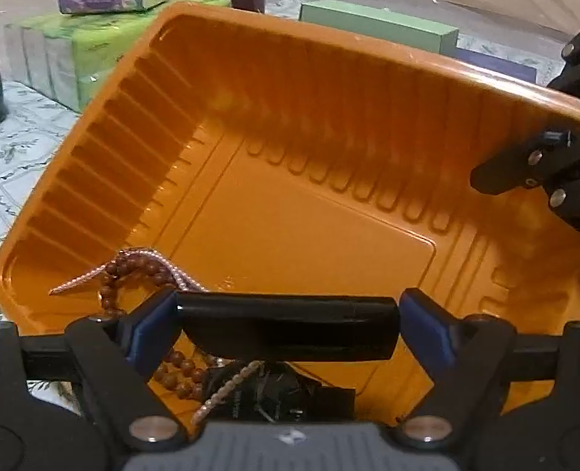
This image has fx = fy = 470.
Prompt: I need to know: is the point at (x=426, y=205) nearer the camera than the point at (x=165, y=161) is?
Response: Yep.

Prompt: How far is the point at (x=517, y=287) from where the picture was taken? Roughly is fine. Write numbers in words.
Response: Seven inches.

Prompt: Please determine how far apart the point at (x=517, y=287) and the point at (x=345, y=218) are. Roughly is fine. Write numbers in words.
Response: Four inches.

